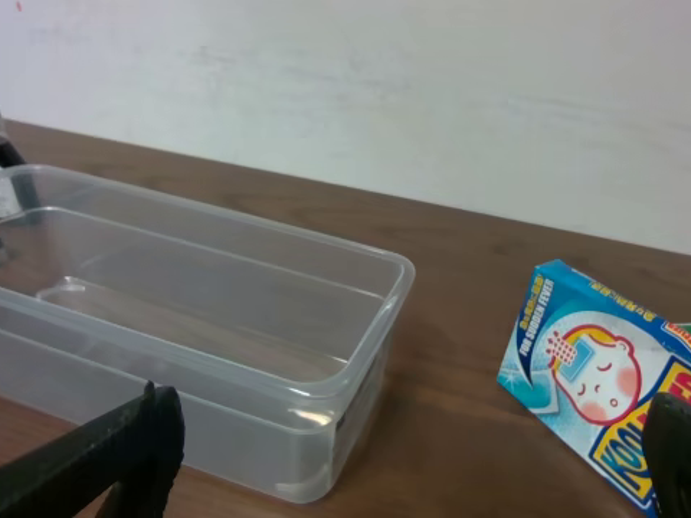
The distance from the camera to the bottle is 32.8 centimetres.
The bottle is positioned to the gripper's left.
